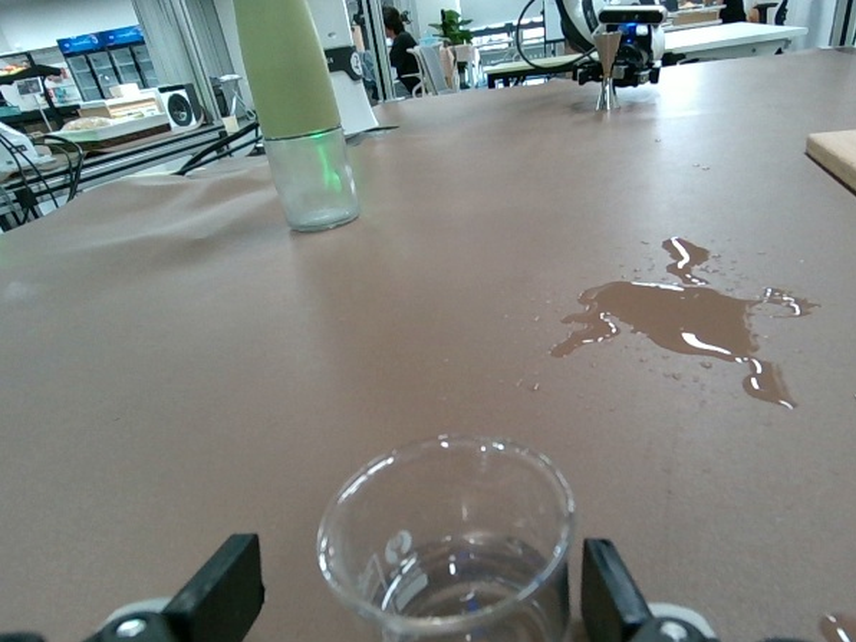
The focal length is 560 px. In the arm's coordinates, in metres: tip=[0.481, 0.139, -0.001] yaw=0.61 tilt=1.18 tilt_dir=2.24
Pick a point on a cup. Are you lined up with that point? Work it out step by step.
Cup: pixel (445, 539)
Spot straight below the gripper: (431, 566)
Offset right in the picture ≈ 0.005 m
Offset up in the picture ≈ 0.010 m
Picture right, in the arm's axes = (cos(yaw), sin(yaw)) = (cos(0.61), sin(0.61)) = (0.820, 0.573)
Picture up, in the arm's axes = (-sin(yaw), cos(yaw)) = (-0.573, 0.820)
Move = offset right × picture right + offset up × picture up = 0.005 × (0.820, 0.573) + 0.010 × (-0.573, 0.820) = (-0.002, 0.011) m
Goal = tip + move = (0.481, 0.139) + (-0.002, 0.011) = (0.479, 0.150) m
Length of the move = √((-0.002)² + 0.011²) = 0.011 m
Lined up (within 0.02 m)? 0.011 < 0.02, so yes
